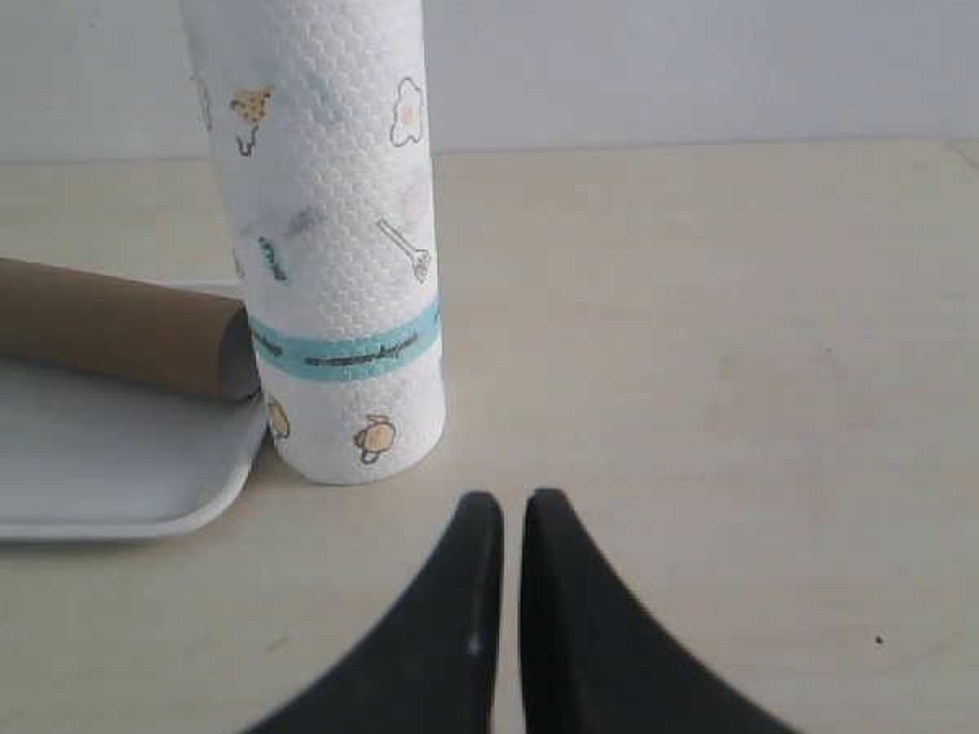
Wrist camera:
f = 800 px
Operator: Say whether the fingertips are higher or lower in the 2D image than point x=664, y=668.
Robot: In the 2D image, the fingertips appear higher than point x=664, y=668.
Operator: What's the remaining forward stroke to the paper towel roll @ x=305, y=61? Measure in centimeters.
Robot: Approx. 17.7 cm.
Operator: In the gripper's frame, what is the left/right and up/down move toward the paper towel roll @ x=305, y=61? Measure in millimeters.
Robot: It's 67 mm left and 63 mm up in the gripper's frame.
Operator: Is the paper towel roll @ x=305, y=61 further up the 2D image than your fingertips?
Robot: Yes.
